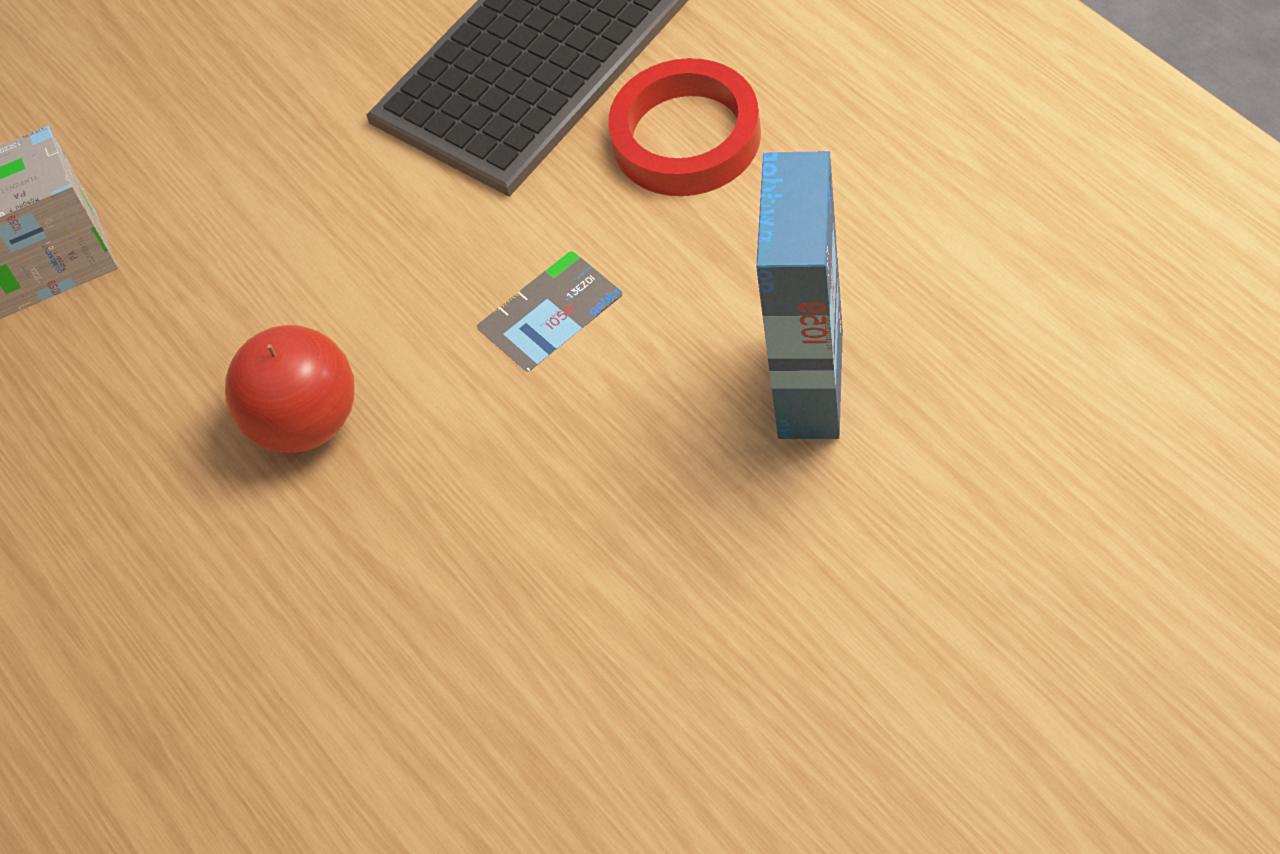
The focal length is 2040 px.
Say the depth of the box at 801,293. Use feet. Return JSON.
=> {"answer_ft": 3.7}
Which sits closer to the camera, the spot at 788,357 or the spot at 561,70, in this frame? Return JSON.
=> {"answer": "spot at 788,357"}
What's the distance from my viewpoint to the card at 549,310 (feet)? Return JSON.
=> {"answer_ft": 4.4}
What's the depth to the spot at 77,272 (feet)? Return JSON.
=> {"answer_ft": 4.6}
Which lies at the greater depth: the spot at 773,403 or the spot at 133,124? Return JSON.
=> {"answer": "spot at 133,124"}
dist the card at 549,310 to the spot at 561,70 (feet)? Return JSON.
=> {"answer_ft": 0.6}
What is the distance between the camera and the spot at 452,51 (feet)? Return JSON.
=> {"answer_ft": 4.8}
